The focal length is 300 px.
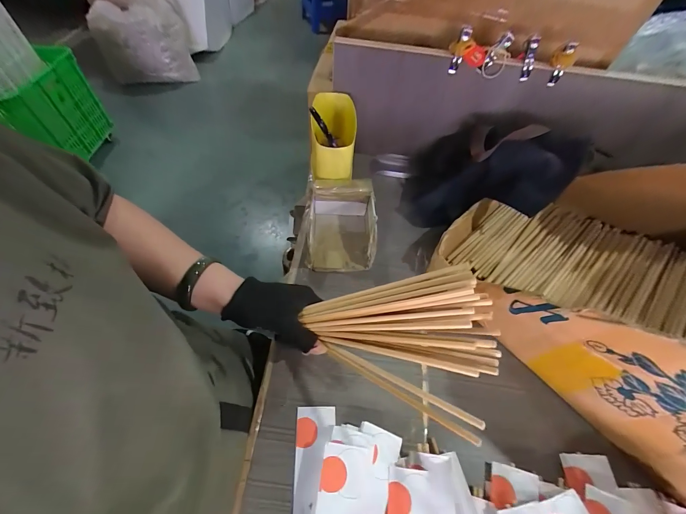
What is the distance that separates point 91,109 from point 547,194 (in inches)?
64.06

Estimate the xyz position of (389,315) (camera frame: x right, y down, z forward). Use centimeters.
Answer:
(4.8, 6.1, 31.2)

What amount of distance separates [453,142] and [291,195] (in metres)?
1.07

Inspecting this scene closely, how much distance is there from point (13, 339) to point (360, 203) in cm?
42.4

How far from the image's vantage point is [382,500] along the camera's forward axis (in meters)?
0.30

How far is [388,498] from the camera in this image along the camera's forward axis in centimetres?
30.7

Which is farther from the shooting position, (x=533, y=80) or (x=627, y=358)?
(x=533, y=80)

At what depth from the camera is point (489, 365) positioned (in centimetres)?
27.2

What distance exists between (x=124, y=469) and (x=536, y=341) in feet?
1.39

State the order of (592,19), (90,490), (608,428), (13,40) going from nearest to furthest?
(90,490)
(608,428)
(592,19)
(13,40)

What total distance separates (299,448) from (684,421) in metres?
0.39

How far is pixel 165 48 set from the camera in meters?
1.57

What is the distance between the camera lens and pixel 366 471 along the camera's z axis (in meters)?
0.32

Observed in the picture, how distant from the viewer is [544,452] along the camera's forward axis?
35.6cm

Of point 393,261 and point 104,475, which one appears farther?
point 393,261

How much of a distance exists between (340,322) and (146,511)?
0.21 meters

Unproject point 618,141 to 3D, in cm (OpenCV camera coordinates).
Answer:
(50.3, -21.0, 54.8)

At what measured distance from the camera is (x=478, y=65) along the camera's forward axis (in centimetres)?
47.7

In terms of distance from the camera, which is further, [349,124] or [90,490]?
[349,124]

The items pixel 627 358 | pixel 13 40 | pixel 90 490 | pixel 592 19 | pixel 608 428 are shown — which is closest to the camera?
pixel 90 490

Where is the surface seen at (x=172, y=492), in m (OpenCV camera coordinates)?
(-0.128, 0.176, 0.224)

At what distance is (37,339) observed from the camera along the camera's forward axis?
6.68 inches

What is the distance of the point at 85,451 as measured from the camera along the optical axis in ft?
0.57
